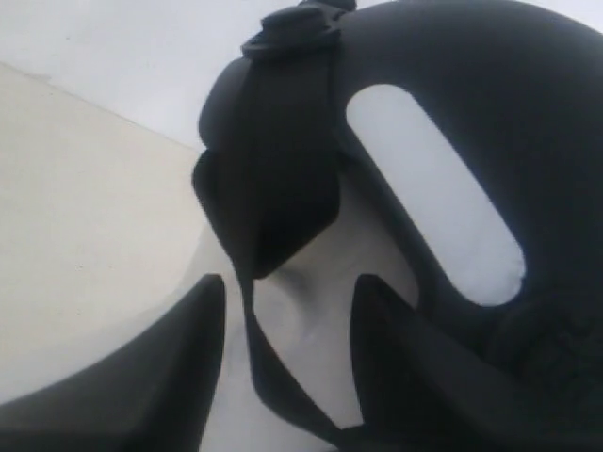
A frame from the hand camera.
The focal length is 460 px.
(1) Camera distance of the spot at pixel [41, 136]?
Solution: 568 millimetres.
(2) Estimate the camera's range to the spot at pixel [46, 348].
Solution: 392 millimetres.
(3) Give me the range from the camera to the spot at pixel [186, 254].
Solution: 609 millimetres.
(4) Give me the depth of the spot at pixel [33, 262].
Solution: 447 millimetres.
